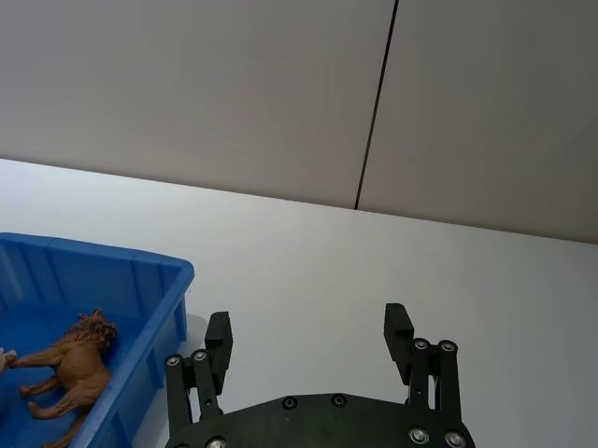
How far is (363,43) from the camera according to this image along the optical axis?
1.404 ft

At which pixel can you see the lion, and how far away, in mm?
(70, 369), 257 mm

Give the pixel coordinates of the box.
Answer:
(140, 276)

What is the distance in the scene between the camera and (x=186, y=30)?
44.9cm

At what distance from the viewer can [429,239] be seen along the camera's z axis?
0.488 m

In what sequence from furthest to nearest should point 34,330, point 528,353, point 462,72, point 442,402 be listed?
point 462,72 > point 528,353 > point 34,330 > point 442,402

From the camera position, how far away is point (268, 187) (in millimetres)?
546

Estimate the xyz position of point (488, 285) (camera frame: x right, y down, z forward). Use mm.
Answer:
(220, 70, 422)

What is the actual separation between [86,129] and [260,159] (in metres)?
0.259

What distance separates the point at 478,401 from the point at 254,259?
25.8 cm

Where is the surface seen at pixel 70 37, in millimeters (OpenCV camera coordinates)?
(-291, -239, 466)

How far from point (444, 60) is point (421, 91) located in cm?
4.1

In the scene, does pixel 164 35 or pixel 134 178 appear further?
pixel 134 178

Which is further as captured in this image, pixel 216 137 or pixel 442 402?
pixel 216 137

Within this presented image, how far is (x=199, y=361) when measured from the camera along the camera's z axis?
0.147 m

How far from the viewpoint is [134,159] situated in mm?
549

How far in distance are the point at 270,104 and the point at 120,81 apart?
0.206 metres

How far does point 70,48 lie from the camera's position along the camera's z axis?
18.63 inches

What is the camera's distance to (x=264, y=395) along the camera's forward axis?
0.948ft
